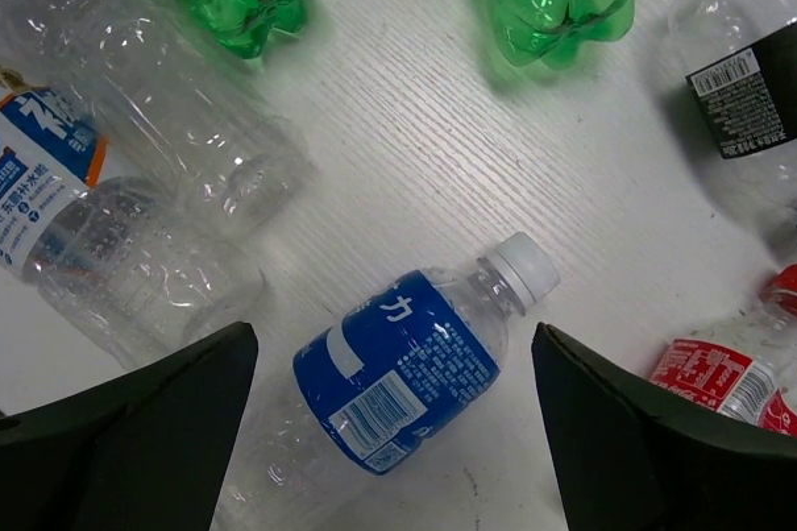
> A person stands opposite the camera, facing it. Is 'reach left from the black label at [767, 95]' the right advice for getting the green bottle at [551, 3]?
no
> If this photo were mirrored horizontally, on which side of the gripper would the green bottle at [551, 3] appear, left or right?
left
> Looking at a transparency of this image from its reverse side, is the black label at [767, 95] to the right or left?
left
